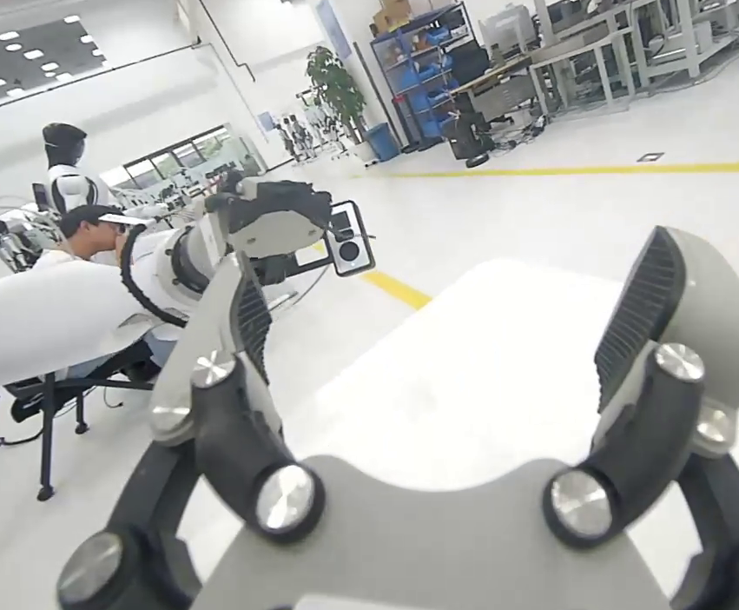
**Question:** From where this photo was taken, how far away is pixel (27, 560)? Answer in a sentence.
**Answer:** Looking through the camera, pixel (27, 560) is about 1.9 m away.

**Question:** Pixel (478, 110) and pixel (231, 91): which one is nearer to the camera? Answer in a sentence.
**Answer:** Comparing pixel (478, 110) and pixel (231, 91), the smaller distance from the camera belongs to pixel (478, 110).

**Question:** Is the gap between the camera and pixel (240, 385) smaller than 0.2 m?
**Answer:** Yes.

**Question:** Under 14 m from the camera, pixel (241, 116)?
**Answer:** Yes.

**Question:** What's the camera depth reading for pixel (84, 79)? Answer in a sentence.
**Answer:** Seen from the camera, pixel (84, 79) lies at a depth of 5.5 m.

